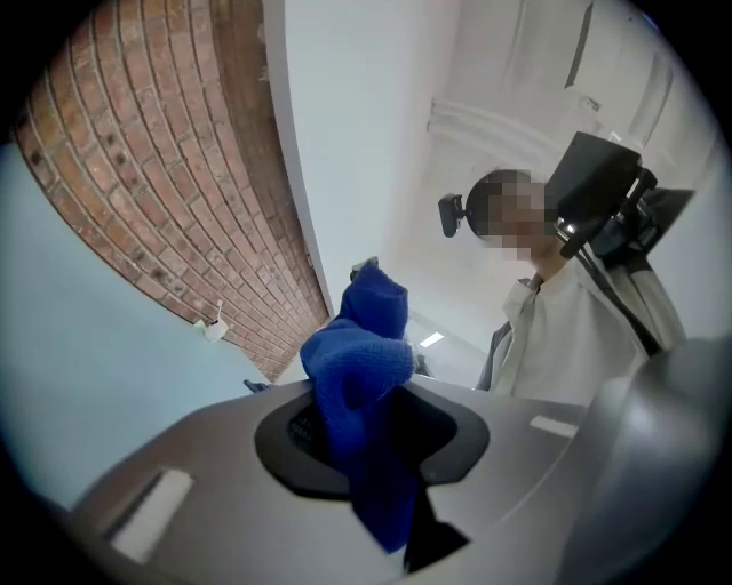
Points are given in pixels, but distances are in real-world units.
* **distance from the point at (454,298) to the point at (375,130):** 2.08 m
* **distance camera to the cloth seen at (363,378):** 0.08 m
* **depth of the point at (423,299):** 2.14 m
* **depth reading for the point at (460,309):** 2.09 m
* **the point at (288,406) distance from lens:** 0.06 m
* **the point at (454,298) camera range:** 2.15 m
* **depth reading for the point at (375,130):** 0.68 m
